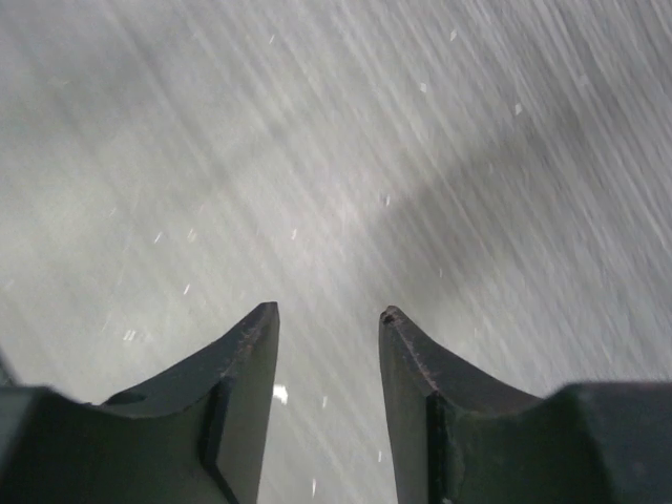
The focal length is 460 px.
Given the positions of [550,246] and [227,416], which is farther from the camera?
[550,246]

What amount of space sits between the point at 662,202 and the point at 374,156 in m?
0.125

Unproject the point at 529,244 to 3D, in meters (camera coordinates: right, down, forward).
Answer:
(0.090, -0.004, 0.210)

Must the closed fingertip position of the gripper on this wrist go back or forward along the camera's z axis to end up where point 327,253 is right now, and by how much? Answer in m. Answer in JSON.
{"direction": "forward", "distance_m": 0.088}

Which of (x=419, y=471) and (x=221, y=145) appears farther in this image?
(x=221, y=145)

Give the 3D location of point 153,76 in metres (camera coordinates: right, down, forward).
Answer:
(-0.096, -0.093, 0.239)

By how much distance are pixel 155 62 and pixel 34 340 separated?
0.697 feet

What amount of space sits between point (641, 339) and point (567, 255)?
52mm

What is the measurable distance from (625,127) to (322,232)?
142 mm

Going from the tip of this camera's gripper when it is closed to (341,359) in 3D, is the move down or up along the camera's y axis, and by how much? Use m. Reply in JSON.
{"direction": "down", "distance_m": 0.040}

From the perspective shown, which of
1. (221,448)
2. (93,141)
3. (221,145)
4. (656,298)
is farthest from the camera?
(93,141)

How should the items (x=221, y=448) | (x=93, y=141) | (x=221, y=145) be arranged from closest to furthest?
(x=221, y=448)
(x=221, y=145)
(x=93, y=141)

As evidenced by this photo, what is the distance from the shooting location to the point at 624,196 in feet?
0.638

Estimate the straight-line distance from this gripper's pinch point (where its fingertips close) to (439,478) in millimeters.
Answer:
85

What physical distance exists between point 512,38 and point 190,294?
0.211 metres

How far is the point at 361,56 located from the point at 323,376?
168 millimetres

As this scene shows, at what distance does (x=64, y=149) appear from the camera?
0.265 metres

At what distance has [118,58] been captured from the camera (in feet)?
0.794

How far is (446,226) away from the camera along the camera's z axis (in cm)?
21.8

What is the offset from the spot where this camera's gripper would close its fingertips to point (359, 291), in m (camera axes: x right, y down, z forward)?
(0.016, 0.001, 0.089)

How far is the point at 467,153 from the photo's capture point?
0.207 m

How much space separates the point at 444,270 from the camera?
0.732 ft

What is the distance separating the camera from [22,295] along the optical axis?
30.5 cm

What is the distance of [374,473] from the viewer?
26.4 cm

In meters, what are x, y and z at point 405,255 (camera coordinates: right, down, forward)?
(0.035, 0.002, 0.227)

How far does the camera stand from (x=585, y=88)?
0.189m
